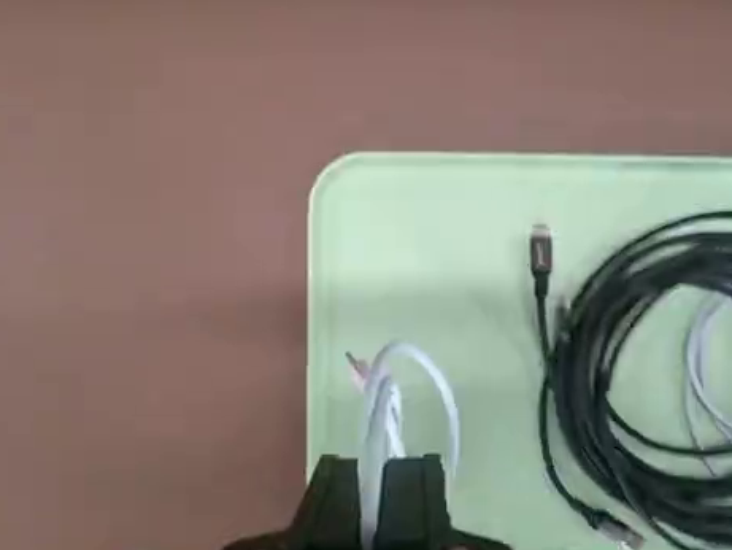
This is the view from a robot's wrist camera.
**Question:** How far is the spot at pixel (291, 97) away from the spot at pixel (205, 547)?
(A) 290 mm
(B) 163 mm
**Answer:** A

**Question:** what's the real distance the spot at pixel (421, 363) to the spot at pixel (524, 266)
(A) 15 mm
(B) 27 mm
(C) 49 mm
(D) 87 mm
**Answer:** D

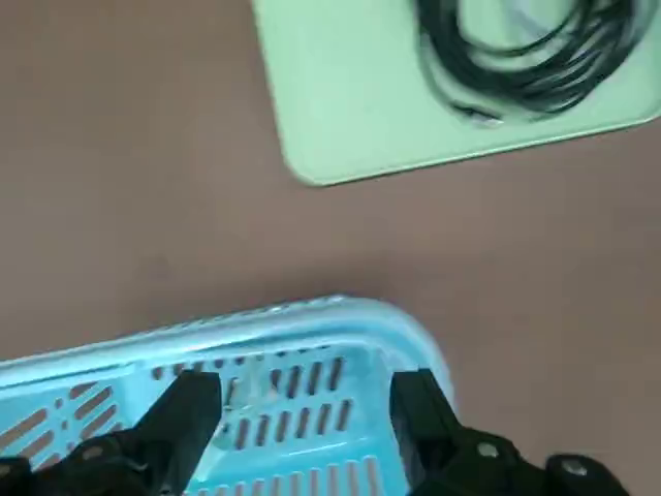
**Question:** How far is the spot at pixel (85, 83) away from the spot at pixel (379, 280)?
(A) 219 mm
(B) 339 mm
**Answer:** B

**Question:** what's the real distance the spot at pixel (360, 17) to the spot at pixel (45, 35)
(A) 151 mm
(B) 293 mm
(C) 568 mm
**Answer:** B

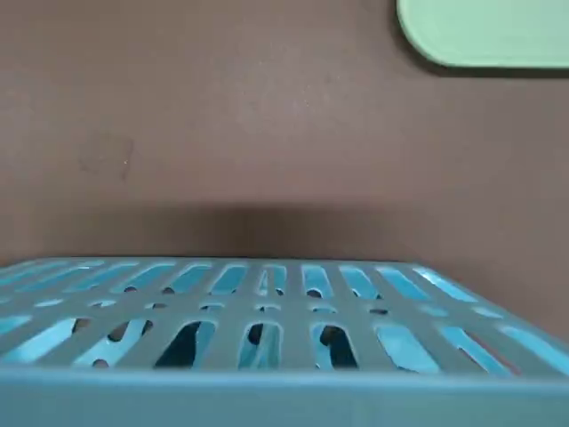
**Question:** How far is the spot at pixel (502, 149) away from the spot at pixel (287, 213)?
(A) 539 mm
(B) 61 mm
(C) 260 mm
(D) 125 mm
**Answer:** D

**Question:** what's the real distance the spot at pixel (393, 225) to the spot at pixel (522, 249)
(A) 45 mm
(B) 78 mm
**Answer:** B

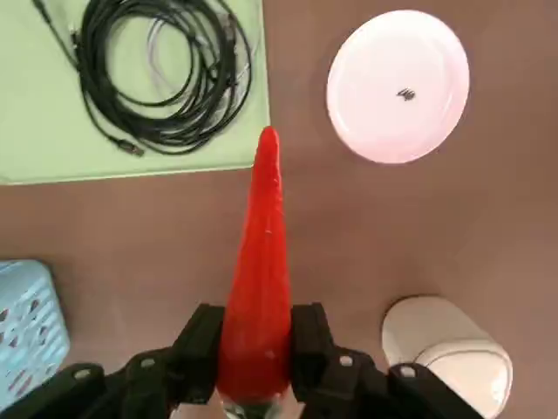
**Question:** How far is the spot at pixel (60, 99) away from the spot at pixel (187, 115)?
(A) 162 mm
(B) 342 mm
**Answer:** A

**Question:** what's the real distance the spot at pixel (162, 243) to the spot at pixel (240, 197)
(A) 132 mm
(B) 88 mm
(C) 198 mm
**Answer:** A

